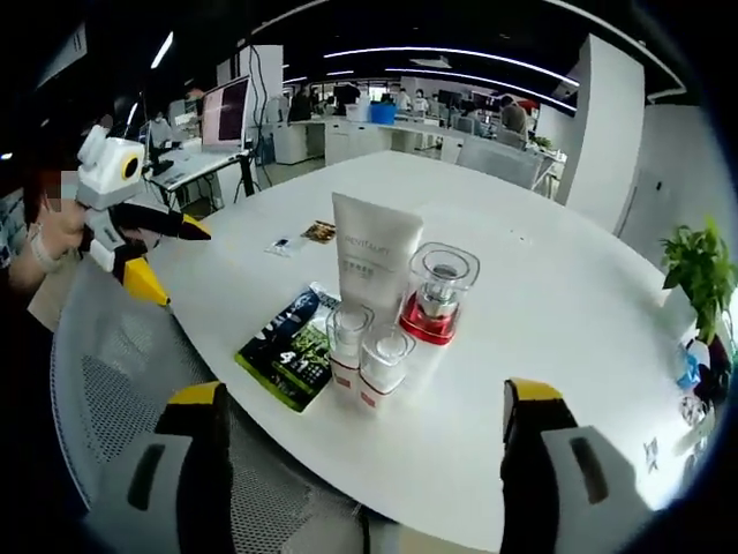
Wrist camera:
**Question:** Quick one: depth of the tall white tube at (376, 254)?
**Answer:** 15 centimeters

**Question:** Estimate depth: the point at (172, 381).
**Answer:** 21 centimeters

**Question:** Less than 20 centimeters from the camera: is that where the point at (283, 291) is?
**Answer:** no

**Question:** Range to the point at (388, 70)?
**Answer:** 398 centimeters

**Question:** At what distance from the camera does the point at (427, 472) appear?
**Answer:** 16 centimeters

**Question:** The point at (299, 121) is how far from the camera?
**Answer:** 291 centimeters

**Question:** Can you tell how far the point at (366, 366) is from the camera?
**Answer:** 15 centimeters

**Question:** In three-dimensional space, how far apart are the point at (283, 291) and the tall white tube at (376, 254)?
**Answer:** 23 centimeters

